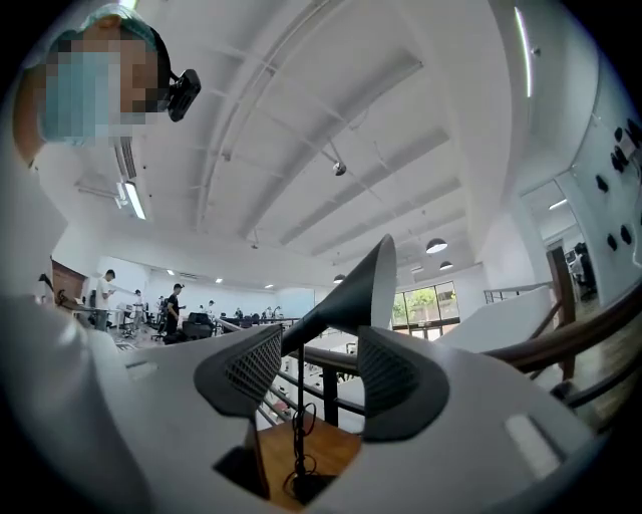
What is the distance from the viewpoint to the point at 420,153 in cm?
271.5

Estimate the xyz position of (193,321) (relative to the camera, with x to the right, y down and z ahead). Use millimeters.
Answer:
(-2590, 1454, 2488)

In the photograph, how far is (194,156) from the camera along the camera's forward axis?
97.14 inches

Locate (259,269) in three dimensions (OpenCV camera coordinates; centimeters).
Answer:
(-234.0, 70.4, 589.4)

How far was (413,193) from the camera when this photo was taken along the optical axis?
3892 millimetres

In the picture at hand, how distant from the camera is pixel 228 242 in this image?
549.9 centimetres

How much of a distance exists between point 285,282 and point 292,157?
4758mm

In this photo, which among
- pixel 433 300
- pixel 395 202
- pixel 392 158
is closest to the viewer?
pixel 392 158

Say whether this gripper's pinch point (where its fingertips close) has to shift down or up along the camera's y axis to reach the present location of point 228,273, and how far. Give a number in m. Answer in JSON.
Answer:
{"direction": "down", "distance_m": 0.768}

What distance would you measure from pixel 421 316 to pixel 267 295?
23.051 ft

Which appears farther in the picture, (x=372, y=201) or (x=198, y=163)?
(x=372, y=201)

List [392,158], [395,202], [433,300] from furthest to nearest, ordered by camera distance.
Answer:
[433,300], [395,202], [392,158]

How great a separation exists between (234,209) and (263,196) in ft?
3.74

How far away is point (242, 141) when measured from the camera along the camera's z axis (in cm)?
245.0

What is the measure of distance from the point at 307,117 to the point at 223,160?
1979 mm

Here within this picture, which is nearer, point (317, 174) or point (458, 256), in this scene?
point (317, 174)

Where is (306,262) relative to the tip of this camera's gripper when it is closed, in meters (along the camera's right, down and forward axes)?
(-0.492, 0.422, 6.796)

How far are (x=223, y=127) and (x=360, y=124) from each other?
2545 millimetres

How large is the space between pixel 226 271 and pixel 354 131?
5.94 metres

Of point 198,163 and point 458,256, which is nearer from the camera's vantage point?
point 198,163

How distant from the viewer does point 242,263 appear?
18.459 feet

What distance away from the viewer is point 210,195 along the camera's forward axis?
3.58 metres

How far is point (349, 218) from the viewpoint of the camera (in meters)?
5.05

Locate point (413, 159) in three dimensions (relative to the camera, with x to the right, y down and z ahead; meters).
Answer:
(2.231, -2.151, 2.852)

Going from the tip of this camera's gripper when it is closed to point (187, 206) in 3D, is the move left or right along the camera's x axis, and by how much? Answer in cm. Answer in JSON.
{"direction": "left", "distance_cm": 403.4}

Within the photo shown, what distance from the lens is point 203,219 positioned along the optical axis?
14.255 ft

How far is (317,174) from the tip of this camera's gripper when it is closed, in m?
3.90
